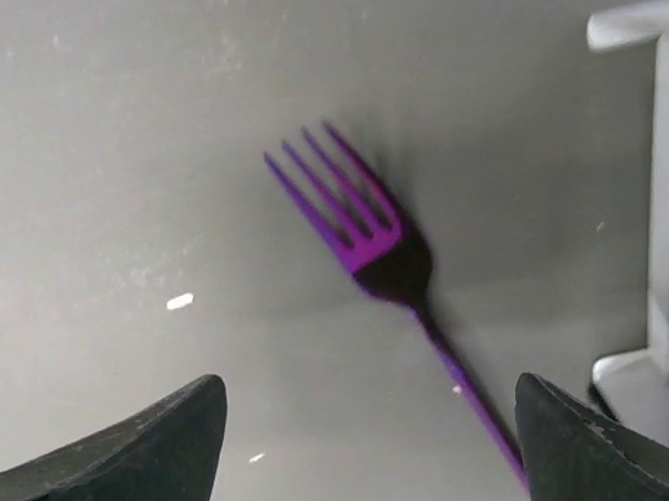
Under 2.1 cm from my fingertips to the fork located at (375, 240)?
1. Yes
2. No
2

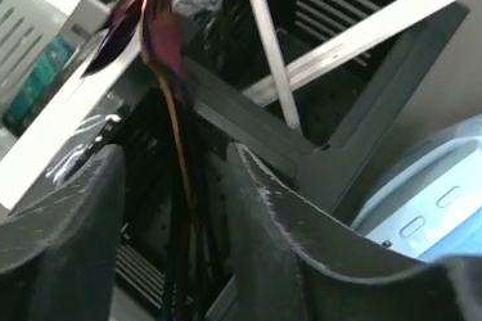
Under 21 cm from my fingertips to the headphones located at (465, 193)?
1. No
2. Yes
2

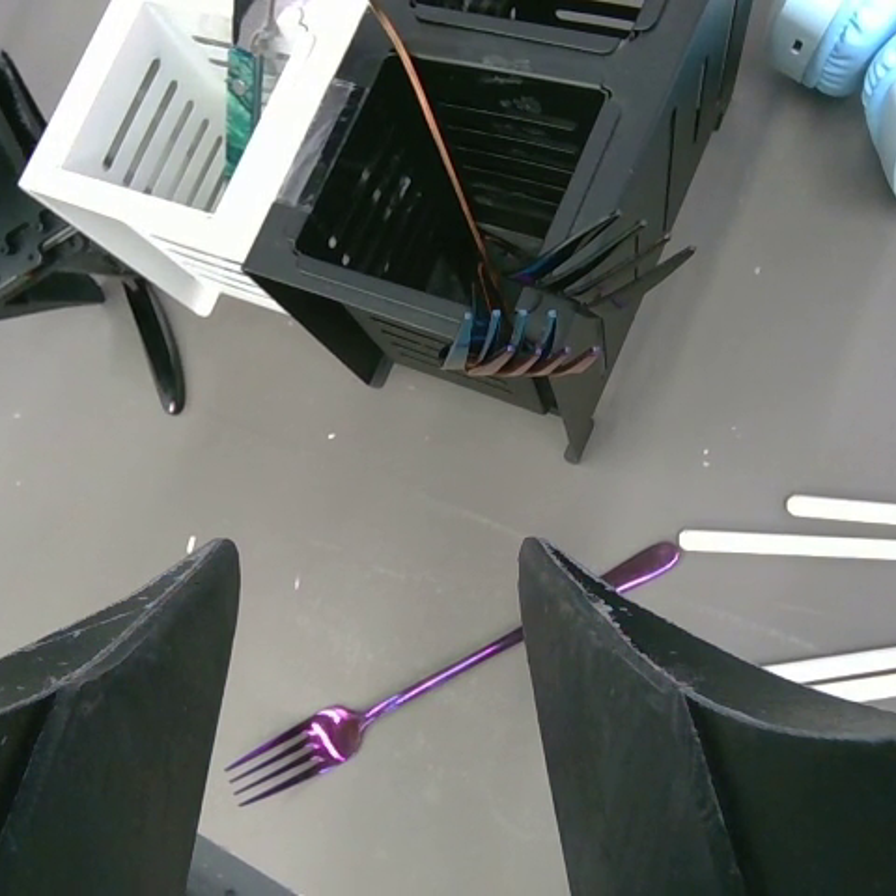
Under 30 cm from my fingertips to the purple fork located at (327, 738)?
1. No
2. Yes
2

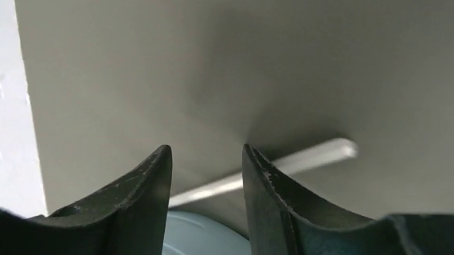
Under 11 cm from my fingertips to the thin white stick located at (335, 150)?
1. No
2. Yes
2

